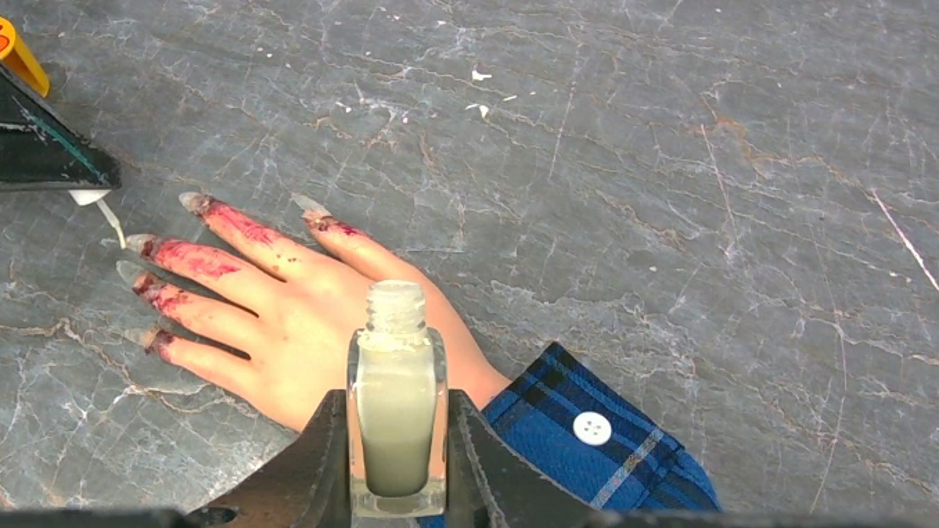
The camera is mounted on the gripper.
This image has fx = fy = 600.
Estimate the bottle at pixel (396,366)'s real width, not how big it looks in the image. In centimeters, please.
approx. 2.1 cm
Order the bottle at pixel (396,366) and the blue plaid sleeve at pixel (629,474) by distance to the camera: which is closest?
the bottle
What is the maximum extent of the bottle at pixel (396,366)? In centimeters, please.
approx. 5.4 cm
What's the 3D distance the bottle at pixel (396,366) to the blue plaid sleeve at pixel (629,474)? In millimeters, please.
approx. 105 mm
